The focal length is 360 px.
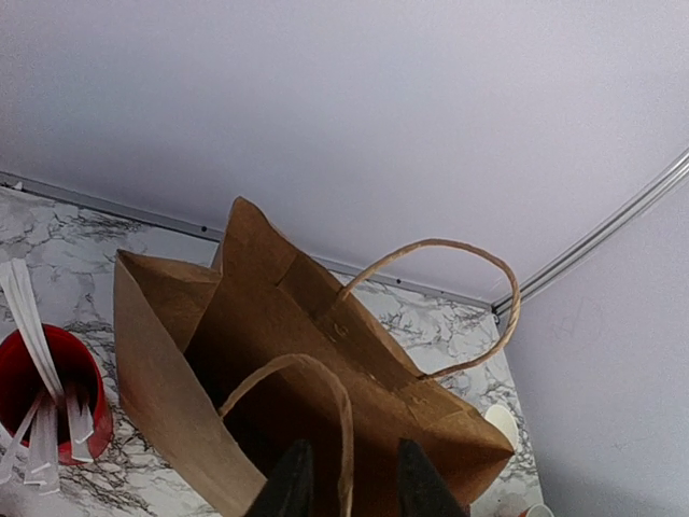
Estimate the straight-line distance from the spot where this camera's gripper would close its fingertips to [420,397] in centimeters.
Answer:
15.5

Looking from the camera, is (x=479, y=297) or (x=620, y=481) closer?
(x=620, y=481)

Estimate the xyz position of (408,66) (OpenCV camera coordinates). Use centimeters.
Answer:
(7.3, -25.1, 40.9)

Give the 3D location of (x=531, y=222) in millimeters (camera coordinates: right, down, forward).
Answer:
(367, -88, 677)

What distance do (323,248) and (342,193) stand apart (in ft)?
0.446

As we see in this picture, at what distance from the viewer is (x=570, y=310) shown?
758 millimetres

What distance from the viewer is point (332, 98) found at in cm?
43.8

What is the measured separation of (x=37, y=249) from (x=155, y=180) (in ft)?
0.697

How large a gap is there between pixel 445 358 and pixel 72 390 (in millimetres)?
630

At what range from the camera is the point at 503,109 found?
0.467 m

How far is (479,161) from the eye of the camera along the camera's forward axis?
1.782ft

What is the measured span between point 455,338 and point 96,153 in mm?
754

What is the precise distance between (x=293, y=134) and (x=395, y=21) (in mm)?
204

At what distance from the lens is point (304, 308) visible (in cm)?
25.3

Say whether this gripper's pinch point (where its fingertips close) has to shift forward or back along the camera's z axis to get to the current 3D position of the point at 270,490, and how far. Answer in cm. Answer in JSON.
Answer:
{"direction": "back", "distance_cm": 2.6}

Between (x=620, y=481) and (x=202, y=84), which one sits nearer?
(x=202, y=84)

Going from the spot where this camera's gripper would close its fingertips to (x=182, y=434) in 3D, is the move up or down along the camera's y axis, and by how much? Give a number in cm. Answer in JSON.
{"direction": "down", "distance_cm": 5.9}

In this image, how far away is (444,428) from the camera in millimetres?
244

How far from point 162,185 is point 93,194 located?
133mm

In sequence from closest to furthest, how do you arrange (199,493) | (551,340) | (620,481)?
(199,493) → (620,481) → (551,340)

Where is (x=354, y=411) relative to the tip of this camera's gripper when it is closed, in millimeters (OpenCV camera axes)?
(2, 65, 184)

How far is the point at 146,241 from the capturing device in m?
0.498

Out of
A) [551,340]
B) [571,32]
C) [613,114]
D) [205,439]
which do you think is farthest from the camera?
[551,340]

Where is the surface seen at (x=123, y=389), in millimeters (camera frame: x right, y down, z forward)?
(-213, 116, 281)

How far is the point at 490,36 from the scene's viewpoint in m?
0.377

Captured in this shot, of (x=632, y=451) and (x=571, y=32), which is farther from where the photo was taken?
(x=632, y=451)

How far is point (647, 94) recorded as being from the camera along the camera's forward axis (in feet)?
1.418
